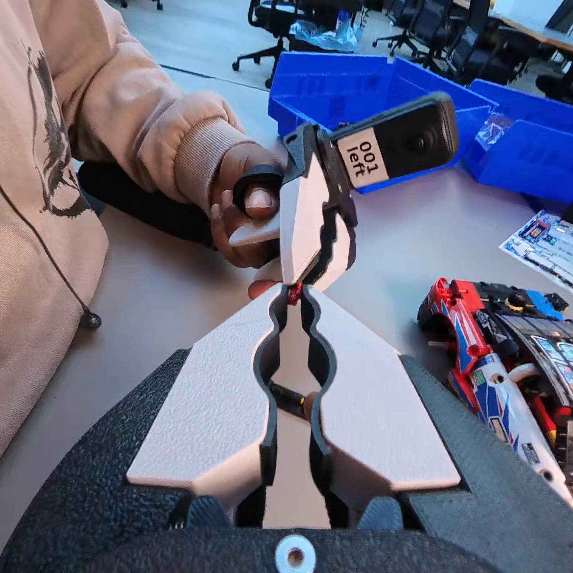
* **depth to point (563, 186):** 0.58 m
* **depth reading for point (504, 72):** 3.17 m
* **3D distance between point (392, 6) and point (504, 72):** 2.87 m
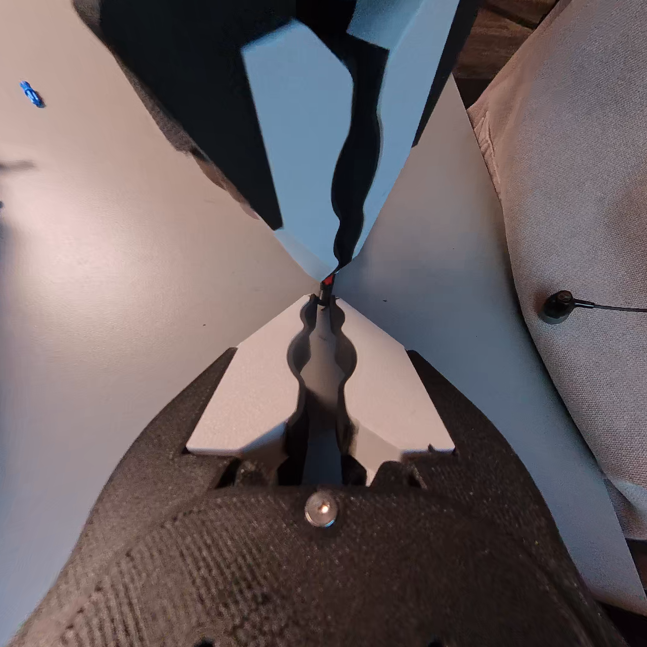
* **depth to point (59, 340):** 0.14 m
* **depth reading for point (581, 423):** 0.15 m
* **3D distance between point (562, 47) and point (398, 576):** 0.25 m
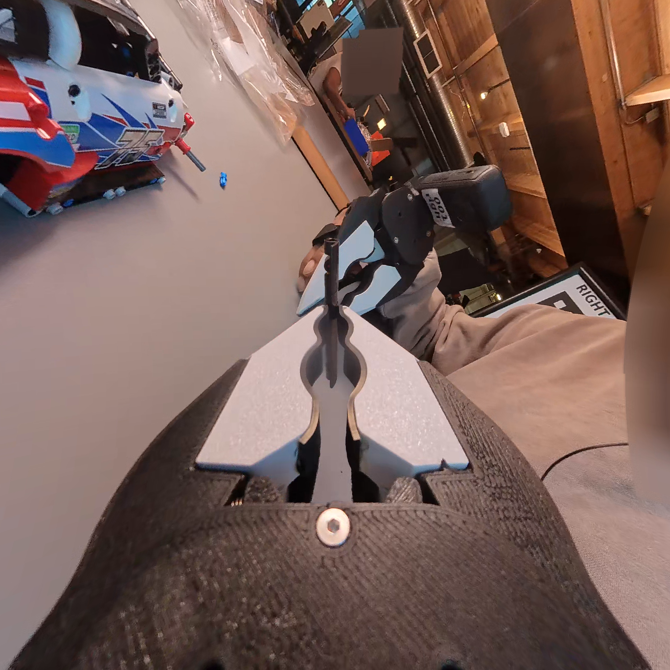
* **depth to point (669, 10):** 2.38 m
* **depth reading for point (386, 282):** 0.27 m
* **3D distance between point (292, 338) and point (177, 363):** 0.07 m
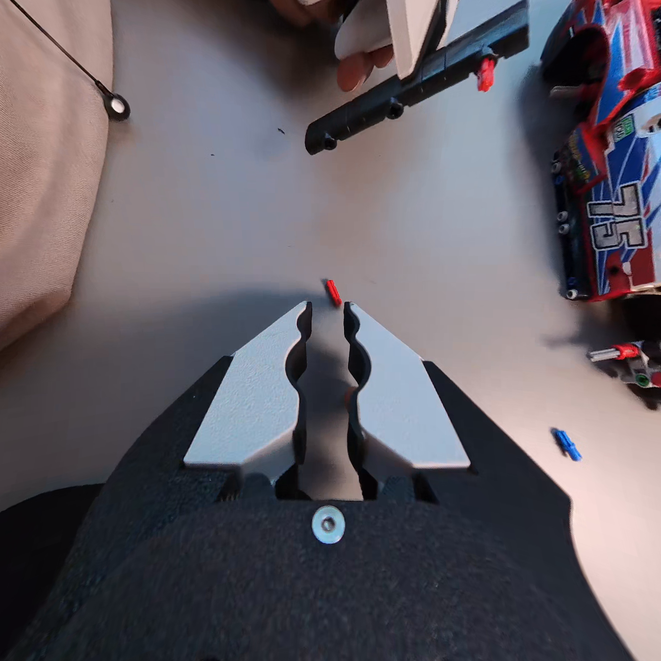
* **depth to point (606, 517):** 0.15 m
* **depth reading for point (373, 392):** 0.08 m
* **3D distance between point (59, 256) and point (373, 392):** 0.18 m
